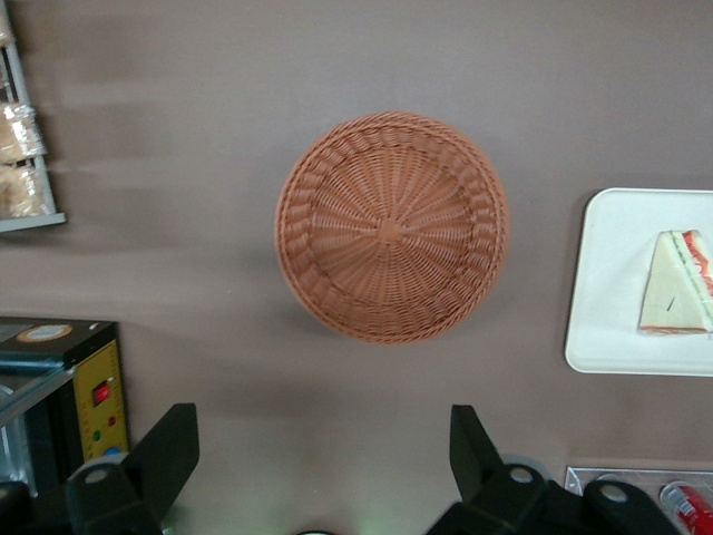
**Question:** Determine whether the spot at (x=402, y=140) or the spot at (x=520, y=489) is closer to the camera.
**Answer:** The spot at (x=520, y=489)

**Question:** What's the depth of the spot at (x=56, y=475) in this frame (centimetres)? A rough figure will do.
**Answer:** 55 centimetres

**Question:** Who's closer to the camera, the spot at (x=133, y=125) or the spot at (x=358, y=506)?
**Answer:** The spot at (x=133, y=125)

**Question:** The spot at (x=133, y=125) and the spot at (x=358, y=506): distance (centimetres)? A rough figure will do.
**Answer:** 66 centimetres

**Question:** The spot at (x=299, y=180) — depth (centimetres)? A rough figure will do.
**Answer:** 53 centimetres

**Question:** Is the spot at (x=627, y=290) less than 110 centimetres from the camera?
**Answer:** Yes

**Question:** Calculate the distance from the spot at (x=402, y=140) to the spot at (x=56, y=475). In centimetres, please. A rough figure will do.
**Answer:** 61 centimetres

